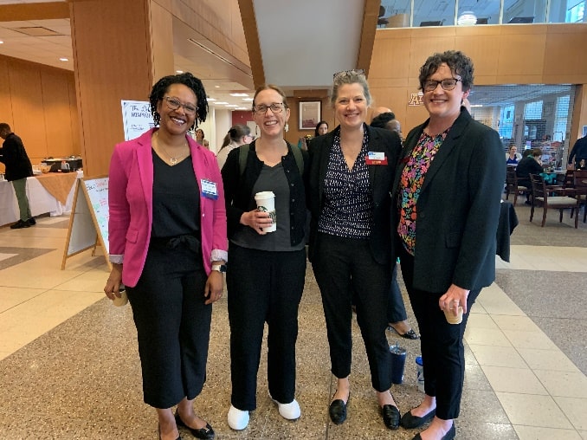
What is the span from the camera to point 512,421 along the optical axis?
6.92 feet

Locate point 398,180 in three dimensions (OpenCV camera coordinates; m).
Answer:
(0.47, -0.18, 1.82)

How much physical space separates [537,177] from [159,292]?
24.2 feet

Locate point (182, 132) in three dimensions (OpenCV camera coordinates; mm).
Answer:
(-457, -357, 1677)

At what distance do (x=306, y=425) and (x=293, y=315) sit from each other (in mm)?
595

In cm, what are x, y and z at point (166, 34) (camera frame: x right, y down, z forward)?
(-152, -222, 488)

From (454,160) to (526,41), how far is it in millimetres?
11472

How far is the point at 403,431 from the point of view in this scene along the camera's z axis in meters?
2.03

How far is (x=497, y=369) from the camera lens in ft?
8.56

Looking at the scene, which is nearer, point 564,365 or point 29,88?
point 564,365

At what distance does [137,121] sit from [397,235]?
3612mm

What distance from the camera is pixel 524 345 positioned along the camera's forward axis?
9.59 ft

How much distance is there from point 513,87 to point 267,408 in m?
12.0

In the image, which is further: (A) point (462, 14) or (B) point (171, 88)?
(A) point (462, 14)

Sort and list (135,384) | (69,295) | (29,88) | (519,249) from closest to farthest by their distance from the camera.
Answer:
(135,384)
(69,295)
(519,249)
(29,88)

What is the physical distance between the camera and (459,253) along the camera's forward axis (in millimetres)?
1630

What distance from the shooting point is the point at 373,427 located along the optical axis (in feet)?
6.72

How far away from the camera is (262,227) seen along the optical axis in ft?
5.56

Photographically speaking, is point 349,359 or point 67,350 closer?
point 349,359

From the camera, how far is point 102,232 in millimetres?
4426

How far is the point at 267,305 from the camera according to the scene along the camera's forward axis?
1.93 metres

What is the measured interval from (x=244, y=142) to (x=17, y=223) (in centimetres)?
510

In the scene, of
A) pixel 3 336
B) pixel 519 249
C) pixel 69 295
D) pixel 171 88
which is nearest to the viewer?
pixel 171 88
